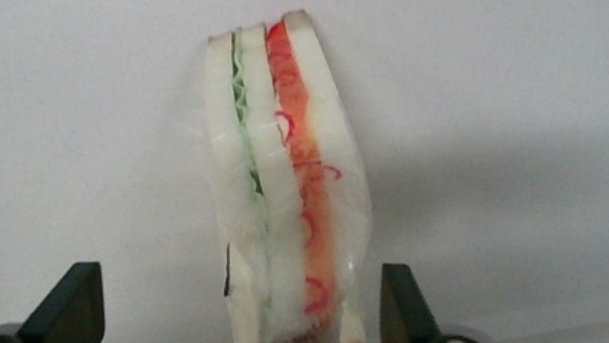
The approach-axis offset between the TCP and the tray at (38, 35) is 4 in.
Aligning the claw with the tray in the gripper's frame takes 4 in left and 3 in up.
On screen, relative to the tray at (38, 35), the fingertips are lower.
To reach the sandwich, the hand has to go right.
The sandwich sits 8 in from the camera.
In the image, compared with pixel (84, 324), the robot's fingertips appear higher.
